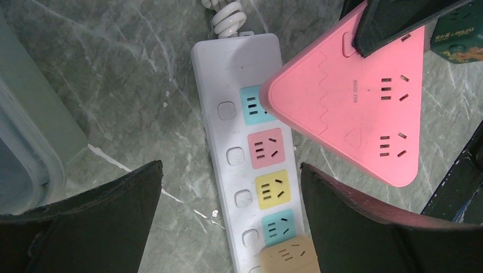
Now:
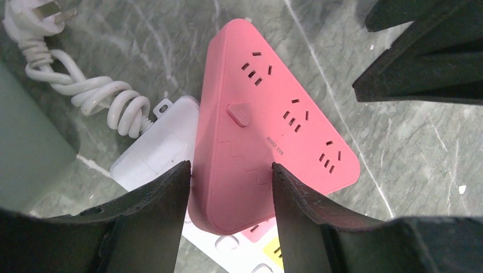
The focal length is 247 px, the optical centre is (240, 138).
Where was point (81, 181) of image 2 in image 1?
[86, 167]
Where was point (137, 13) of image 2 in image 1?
[148, 27]
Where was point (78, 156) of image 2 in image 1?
[86, 143]
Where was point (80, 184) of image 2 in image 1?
[85, 169]
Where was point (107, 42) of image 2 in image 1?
[121, 48]
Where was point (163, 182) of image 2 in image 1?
on the gripper
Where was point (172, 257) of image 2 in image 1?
on the gripper
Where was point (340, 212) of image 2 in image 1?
on the gripper
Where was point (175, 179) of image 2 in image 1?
on the gripper
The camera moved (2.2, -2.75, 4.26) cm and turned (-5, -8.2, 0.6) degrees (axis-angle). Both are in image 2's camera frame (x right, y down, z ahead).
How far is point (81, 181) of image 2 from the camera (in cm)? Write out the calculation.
In image 1: (86, 167)
Lens distortion: small
With the camera's turn undone = (86, 167) rotated by (5, 8.2, -0.6) degrees = (132, 145)
Disparity in x = 132 - 81 = 51 px
Pixels from centre = 132 - 240 = -108 px
Depth = (focal length * move right - pixels from centre * move ahead) / disparity = (247 * 2.2 - (-108) * 4.26) / 51 = (543.4 - (-460.08)) / 51 = 1003.48 / 51 = 19.7 cm
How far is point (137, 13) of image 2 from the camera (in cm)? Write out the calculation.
In image 1: (148, 27)
Lens distortion: small
With the camera's turn undone = (148, 27) rotated by (5, 8.2, -0.6) degrees = (182, 6)
Disparity in x = 182 - 137 = 45 px
Pixels from centre = 182 - 240 = -58 px
Depth = (focal length * move right - pixels from centre * move ahead) / disparity = (247 * 2.2 - (-58) * 4.26) / 45 = (543.4 - (-247.08)) / 45 = 790.48 / 45 = 17.6 cm
